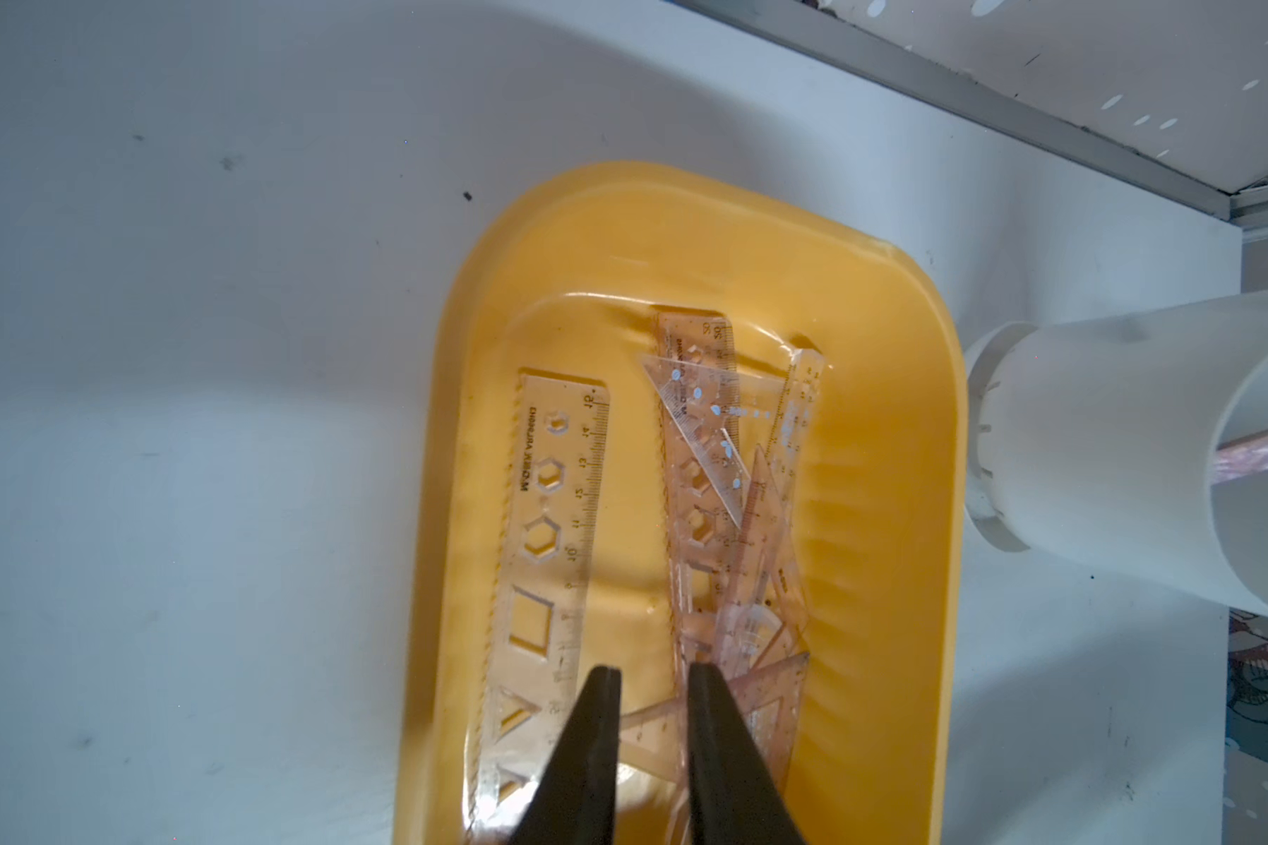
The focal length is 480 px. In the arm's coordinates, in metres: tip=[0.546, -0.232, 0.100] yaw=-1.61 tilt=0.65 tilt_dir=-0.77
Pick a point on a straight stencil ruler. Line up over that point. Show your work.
Straight stencil ruler: at (553, 514)
Where the gripper would land: (555, 570)
Error right in the image ~ -0.001 m
Error up in the image ~ 0.018 m
Image right, in the arm's axes = (cos(yaw), sin(yaw)) = (cos(-1.61), sin(-1.61)) = (-0.039, -0.999)
Image up, in the arm's axes = (-sin(yaw), cos(yaw)) = (0.999, -0.039)
Move = error right * image right + error up * image up = -0.001 * (-0.039, -0.999) + 0.018 * (0.999, -0.039) = (0.018, 0.000) m
Goal = tip + move = (0.546, -0.232) + (0.018, 0.000) = (0.564, -0.232) m
Distance to move = sqrt(0.018**2 + 0.000**2) = 0.018 m
Lined up before moving (within 0.02 m)? 0.018 < 0.02, so yes
